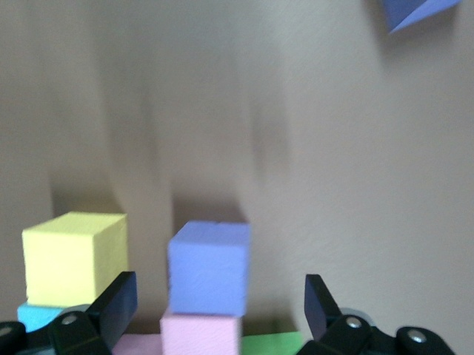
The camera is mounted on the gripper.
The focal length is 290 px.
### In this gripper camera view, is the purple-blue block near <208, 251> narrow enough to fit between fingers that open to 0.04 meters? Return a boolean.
False

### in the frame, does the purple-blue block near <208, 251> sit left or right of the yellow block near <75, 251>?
Right.

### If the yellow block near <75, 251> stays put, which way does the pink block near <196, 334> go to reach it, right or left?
Left.

